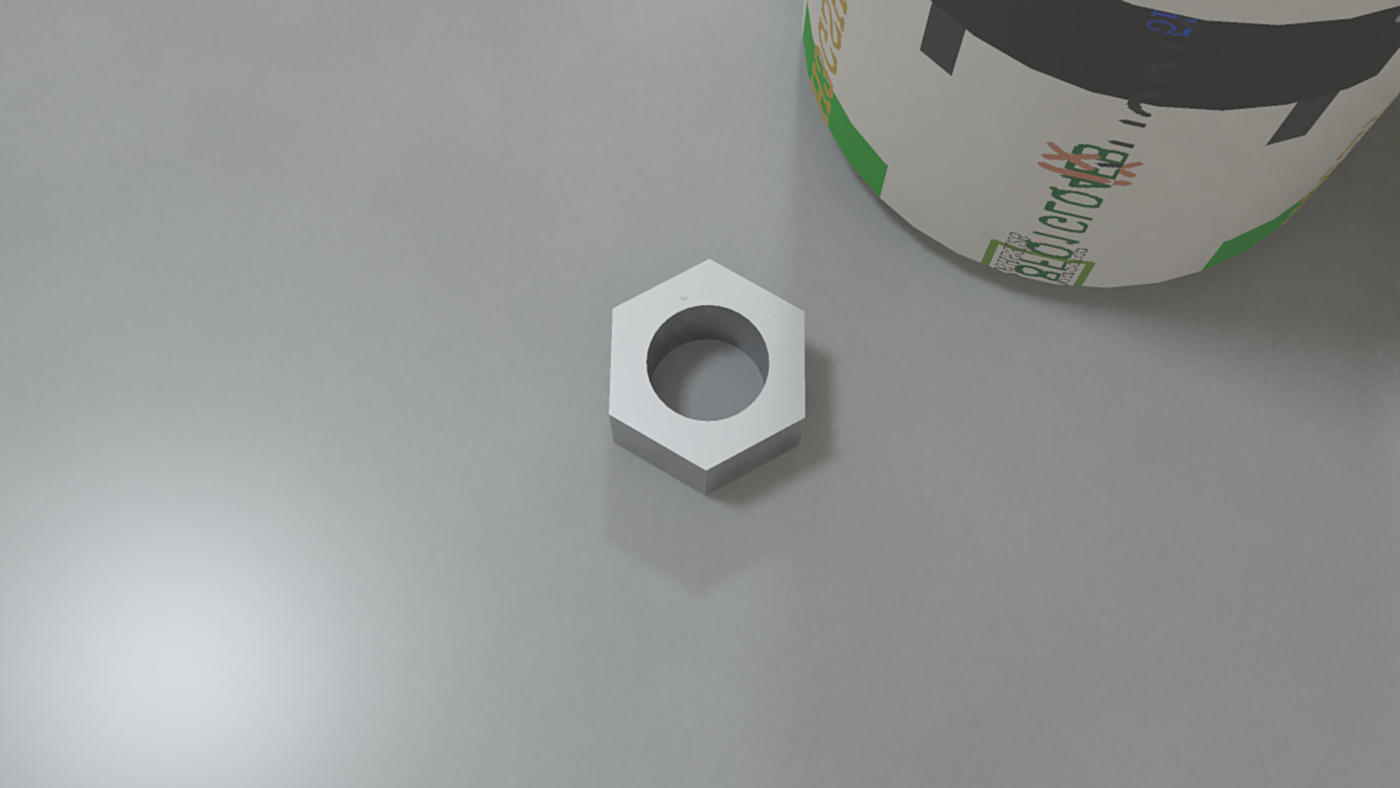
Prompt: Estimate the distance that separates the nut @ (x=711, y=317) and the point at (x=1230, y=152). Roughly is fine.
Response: Approximately 7 centimeters.

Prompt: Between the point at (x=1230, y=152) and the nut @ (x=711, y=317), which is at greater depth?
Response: I think the nut @ (x=711, y=317).

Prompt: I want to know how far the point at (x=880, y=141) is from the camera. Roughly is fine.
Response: Its depth is about 22 centimeters.

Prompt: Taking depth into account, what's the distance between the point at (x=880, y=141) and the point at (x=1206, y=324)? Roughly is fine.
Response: I'd say 6 centimeters.

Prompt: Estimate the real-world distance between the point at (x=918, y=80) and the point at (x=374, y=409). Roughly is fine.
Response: Looks like 9 centimeters.

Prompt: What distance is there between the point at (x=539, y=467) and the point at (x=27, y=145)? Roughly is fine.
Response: ~9 centimeters

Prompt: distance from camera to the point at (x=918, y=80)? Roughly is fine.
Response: Estimated at 20 centimeters.

